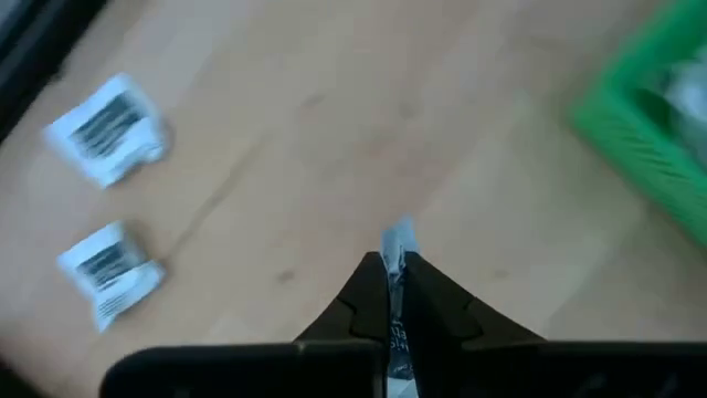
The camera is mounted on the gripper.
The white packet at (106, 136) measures 5.5 cm across.
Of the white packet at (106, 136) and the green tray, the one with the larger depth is the white packet.
